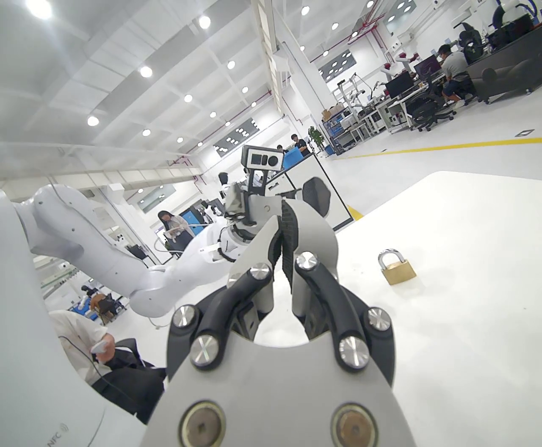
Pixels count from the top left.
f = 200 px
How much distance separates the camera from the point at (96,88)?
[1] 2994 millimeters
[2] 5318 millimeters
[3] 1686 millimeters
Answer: 1
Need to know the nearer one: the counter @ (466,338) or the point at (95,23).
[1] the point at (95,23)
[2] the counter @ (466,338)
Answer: 2
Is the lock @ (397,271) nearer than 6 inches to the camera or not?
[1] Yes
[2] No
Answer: 2
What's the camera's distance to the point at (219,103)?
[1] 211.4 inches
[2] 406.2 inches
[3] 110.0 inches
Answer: 1
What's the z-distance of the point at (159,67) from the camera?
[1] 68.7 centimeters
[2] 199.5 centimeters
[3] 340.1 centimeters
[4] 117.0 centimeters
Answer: 3
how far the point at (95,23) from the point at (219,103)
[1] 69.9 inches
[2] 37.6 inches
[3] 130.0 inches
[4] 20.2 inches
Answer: 3
